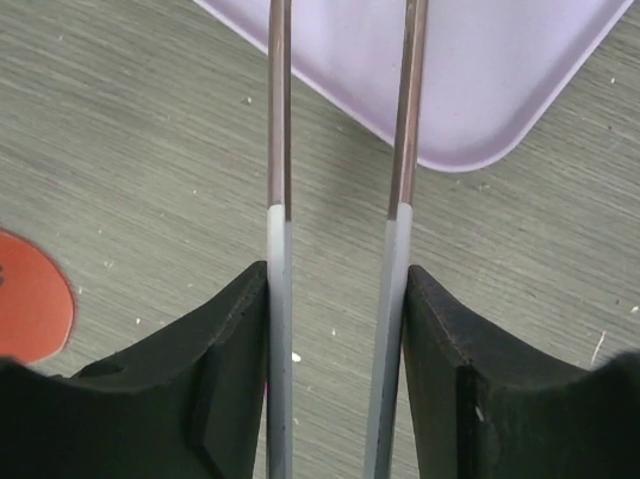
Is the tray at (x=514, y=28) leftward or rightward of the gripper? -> Right.
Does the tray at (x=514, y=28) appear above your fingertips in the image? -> Yes.
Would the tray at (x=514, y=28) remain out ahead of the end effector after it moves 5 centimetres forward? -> Yes.
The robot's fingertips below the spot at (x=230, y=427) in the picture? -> No.
